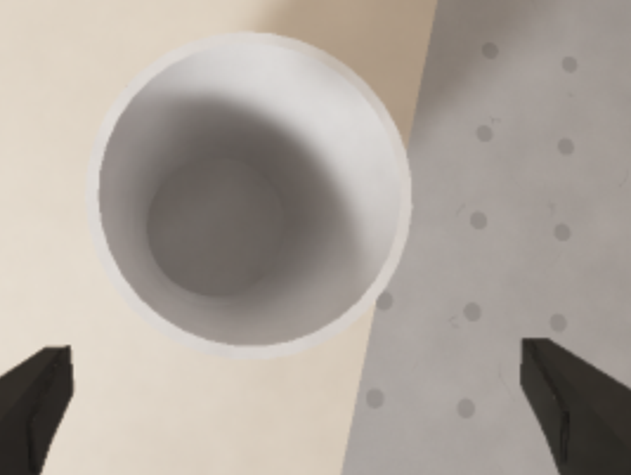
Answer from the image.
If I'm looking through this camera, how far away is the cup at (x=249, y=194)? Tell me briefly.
The z-distance from the camera to the cup at (x=249, y=194) is 31.8 centimeters.
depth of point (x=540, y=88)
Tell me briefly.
Looking through the camera, point (x=540, y=88) is about 35.0 centimeters away.
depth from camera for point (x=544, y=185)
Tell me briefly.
Seen from the camera, point (x=544, y=185) lies at a depth of 34.7 centimeters.
